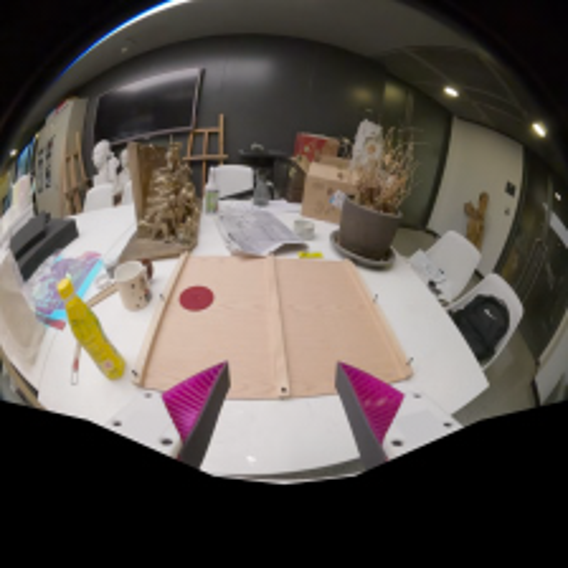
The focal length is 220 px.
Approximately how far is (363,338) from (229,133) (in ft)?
8.354

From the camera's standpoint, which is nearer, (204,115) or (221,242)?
(221,242)

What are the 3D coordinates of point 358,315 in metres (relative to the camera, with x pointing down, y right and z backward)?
(0.084, 0.193, -0.550)

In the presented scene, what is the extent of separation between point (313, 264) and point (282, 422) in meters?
0.501

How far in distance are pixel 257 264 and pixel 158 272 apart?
1.017ft

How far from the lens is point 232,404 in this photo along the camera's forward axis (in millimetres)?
336

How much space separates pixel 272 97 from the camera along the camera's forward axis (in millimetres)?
1848

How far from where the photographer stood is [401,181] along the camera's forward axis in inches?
24.97

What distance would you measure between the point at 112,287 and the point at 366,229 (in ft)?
2.695

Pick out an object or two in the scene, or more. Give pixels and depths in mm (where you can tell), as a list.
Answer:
- white table [432, 376]: 403 mm
- dark wall [267, 90]
- wooden easel [204, 140]: 2013 mm
- potted plant [374, 209]: 696 mm
- brown cardboard sheet [275, 318]: 492 mm

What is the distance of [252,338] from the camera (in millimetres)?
456

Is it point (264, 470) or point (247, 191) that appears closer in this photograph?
point (264, 470)

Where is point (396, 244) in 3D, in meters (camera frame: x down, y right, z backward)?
(-0.544, 1.585, -2.817)

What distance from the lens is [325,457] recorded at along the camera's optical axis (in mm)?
270

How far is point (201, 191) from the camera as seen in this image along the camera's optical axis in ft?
7.869

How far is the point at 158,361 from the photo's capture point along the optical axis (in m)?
0.370

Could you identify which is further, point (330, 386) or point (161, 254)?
point (161, 254)

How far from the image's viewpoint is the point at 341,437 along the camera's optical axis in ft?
0.988
